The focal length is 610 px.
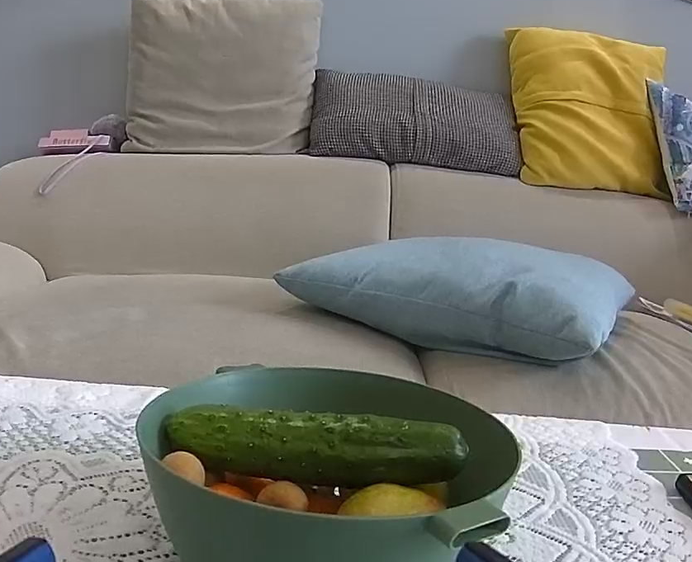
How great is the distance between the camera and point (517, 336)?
735 mm

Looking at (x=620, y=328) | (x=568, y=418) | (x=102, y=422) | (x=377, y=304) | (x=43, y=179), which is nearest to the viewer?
(x=102, y=422)

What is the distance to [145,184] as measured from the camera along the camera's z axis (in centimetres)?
132.7

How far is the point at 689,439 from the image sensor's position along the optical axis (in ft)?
1.838

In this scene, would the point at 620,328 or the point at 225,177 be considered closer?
the point at 620,328

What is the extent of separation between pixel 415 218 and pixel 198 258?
0.471m

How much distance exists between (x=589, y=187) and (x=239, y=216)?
0.803 meters

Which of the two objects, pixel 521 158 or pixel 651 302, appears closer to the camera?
pixel 651 302

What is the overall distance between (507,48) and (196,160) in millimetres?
824

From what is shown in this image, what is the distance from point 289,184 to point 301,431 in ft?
3.531

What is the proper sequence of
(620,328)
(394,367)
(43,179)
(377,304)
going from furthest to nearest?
1. (43,179)
2. (620,328)
3. (377,304)
4. (394,367)

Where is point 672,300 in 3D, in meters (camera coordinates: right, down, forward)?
(0.702, 0.012, 1.200)

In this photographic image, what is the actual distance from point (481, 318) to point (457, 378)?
0.270ft

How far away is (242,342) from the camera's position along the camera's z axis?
2.421 feet

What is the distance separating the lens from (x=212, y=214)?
131.4cm

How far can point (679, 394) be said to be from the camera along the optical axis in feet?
2.314

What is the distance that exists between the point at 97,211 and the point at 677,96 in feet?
4.673

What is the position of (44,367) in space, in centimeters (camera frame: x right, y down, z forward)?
(-34.1, 9.0, 64.0)

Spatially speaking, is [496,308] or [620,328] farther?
[620,328]

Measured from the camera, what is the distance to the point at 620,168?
137.3 centimetres

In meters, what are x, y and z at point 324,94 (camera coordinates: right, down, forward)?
(-0.041, -0.445, 1.430)

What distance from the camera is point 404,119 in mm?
1385

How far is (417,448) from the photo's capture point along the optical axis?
0.301 meters
